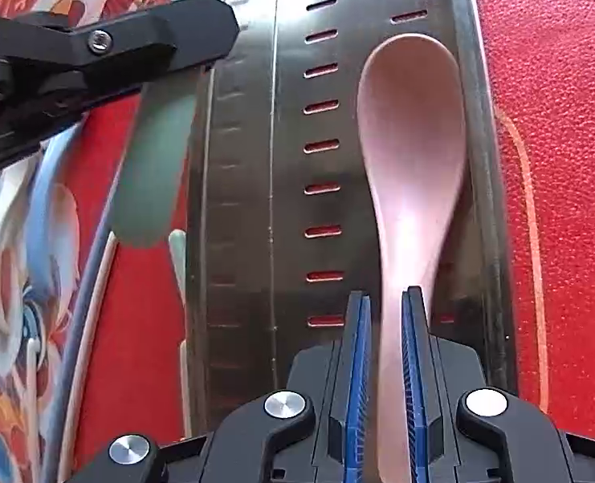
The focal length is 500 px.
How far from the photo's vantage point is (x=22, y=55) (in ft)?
0.254

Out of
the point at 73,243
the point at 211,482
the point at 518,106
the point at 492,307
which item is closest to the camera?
the point at 211,482

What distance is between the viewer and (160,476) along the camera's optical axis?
0.234ft

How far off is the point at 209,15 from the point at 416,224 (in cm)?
8.4

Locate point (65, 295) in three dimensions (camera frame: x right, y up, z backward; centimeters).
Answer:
(-12.6, -3.1, -24.8)

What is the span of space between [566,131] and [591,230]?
0.111ft

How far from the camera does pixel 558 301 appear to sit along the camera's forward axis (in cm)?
13.6

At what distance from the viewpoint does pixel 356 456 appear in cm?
7.3

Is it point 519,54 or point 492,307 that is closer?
point 492,307

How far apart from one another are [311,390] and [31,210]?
21.6 centimetres

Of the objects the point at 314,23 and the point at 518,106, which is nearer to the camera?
the point at 518,106

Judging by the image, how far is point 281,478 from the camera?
7.2 centimetres

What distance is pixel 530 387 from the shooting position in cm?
13.6

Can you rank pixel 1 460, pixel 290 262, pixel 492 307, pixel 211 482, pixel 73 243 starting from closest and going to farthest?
pixel 211 482 < pixel 492 307 < pixel 290 262 < pixel 73 243 < pixel 1 460

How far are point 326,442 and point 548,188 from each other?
11.0cm

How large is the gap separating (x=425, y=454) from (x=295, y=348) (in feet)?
0.350

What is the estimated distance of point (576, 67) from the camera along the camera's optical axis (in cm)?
14.0

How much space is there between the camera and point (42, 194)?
0.787ft

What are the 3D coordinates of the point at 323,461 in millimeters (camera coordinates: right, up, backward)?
(3, -34, -72)

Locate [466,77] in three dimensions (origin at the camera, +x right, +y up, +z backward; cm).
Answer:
(4.3, 4.2, -11.8)

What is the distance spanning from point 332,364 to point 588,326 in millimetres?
88

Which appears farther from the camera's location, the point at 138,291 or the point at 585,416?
the point at 138,291

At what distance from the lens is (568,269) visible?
0.136m
